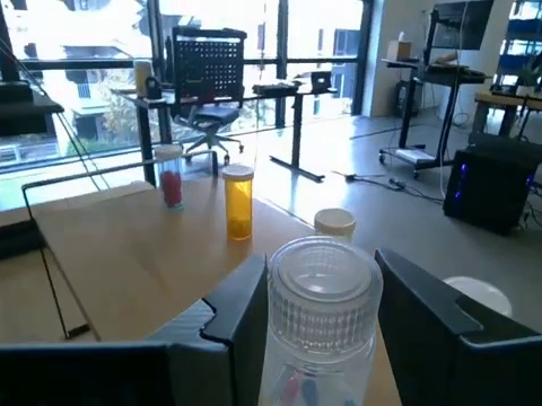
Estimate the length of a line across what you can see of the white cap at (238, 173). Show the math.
Real span ≈ 2.5 cm
Edges: (223, 173), (253, 173)
Span in the image = 253 - 223 = 30 px
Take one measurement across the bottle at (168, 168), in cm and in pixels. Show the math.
Real span ≈ 6.3 cm
Edges: (168, 144), (168, 206)
Span in the image = 206 - 144 = 62 px
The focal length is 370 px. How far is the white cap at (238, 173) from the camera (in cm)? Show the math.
Distance from the camera = focal length × real span / span in the image = 370 × 2.5 / 30 = 30.8 cm
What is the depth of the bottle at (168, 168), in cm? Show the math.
Distance from the camera = focal length × real span / span in the image = 370 × 6.3 / 62 = 37.6 cm
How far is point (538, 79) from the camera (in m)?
2.823
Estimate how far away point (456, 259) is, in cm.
212.7
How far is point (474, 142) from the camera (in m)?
2.581
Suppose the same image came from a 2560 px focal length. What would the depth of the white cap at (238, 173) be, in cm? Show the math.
Distance from the camera = focal length × real span / span in the image = 2560 × 2.5 / 30 = 213.3 cm
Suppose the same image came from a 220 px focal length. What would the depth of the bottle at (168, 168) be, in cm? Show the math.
Distance from the camera = focal length × real span / span in the image = 220 × 6.3 / 62 = 22.4 cm
